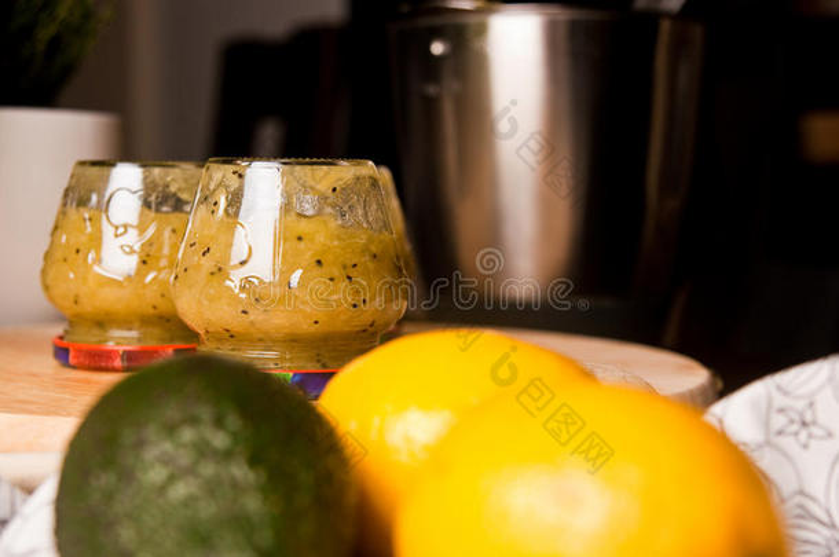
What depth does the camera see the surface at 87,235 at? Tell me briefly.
635 mm, roughly.
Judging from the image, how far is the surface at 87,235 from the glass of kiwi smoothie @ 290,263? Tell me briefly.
The distance is about 124 mm.
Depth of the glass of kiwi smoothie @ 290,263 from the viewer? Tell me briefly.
It's about 550 mm away.
